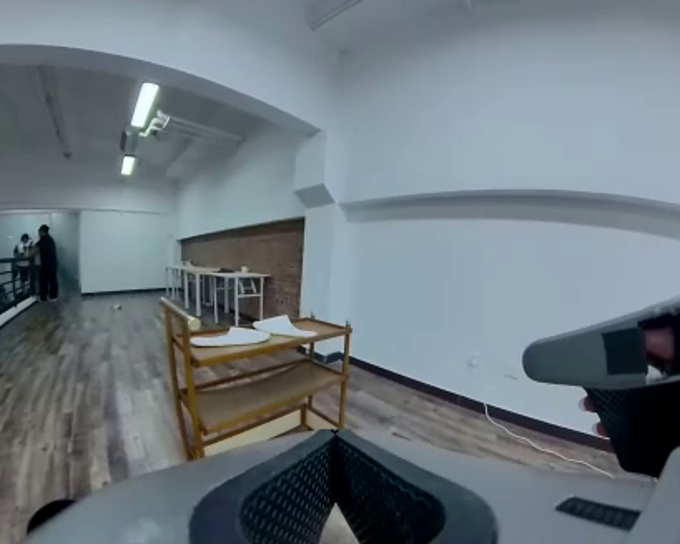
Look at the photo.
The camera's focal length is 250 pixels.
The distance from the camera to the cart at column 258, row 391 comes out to 2.8 feet.
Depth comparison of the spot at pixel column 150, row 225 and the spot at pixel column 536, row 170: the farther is the spot at pixel column 150, row 225.
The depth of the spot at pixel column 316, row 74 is 6.7 feet.
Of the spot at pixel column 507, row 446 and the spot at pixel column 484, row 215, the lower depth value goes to the spot at pixel column 507, row 446.
